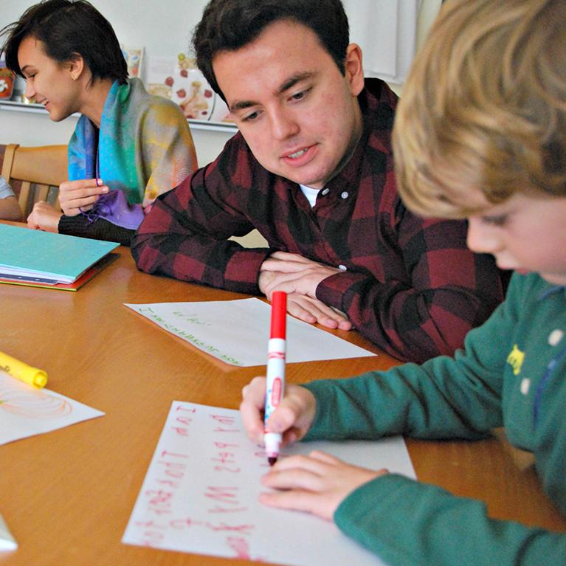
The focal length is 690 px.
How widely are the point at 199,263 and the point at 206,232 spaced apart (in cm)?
18

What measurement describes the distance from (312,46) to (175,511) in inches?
32.1

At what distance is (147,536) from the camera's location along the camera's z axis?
505 millimetres

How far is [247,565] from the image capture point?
1.58 ft

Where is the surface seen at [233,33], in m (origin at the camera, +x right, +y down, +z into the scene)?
(-0.08, -0.40, 1.10)

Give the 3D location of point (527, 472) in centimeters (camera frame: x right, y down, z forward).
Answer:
(24, 19, 68)

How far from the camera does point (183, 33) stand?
9.20 ft

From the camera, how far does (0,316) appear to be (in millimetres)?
1006

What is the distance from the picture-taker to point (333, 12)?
1157mm

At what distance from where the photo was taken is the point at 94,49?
2.03 m

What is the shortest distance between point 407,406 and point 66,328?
0.51 meters

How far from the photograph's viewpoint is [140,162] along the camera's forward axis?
2.04m

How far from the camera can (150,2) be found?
283 cm

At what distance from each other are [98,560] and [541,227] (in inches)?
15.6

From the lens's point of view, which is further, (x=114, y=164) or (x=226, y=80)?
(x=114, y=164)

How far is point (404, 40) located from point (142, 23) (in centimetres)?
107

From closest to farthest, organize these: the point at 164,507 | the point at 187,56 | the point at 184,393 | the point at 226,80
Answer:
the point at 164,507
the point at 184,393
the point at 226,80
the point at 187,56

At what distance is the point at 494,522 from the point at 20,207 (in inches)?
76.6

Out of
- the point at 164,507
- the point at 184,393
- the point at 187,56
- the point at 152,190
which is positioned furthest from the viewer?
the point at 187,56

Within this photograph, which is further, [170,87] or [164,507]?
[170,87]

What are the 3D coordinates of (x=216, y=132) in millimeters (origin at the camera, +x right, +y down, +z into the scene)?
(-279, -632, 2898)

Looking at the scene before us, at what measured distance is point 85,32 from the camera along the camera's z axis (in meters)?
2.02

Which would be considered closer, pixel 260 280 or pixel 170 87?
pixel 260 280
